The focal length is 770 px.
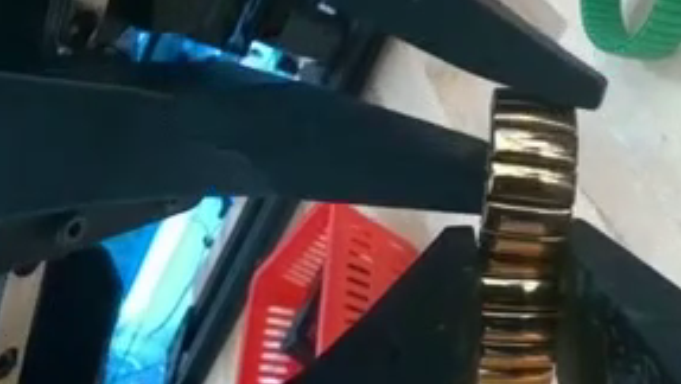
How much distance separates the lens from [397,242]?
0.397m

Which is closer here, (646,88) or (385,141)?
(385,141)

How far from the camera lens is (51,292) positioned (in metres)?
0.168

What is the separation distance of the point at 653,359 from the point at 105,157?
7.3cm

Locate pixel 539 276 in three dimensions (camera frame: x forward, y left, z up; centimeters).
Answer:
(9.6, -2.5, -1.1)

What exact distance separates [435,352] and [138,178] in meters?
0.055

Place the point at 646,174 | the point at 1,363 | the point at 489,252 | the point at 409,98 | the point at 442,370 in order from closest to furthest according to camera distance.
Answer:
1. the point at 442,370
2. the point at 489,252
3. the point at 1,363
4. the point at 646,174
5. the point at 409,98

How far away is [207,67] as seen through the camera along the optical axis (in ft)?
0.418

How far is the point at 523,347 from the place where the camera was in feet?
0.322

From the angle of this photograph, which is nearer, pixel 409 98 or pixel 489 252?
pixel 489 252

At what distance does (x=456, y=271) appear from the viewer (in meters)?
0.087

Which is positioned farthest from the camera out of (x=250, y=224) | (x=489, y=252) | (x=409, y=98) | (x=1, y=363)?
(x=250, y=224)

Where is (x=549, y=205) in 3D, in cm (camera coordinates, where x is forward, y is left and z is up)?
(9.4, -2.6, -0.2)

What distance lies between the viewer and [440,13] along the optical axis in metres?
0.093

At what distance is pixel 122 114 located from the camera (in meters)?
0.104

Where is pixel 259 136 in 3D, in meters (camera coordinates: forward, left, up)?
(0.105, 0.010, 0.008)

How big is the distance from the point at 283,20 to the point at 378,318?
49.3 cm

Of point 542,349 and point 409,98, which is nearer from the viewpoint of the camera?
point 542,349

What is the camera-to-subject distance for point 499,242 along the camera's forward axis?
0.096 m

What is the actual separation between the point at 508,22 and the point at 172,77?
0.168 feet

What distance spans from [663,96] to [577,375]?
0.203 metres

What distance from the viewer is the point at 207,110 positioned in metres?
0.105

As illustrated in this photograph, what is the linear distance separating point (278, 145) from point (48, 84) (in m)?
0.029
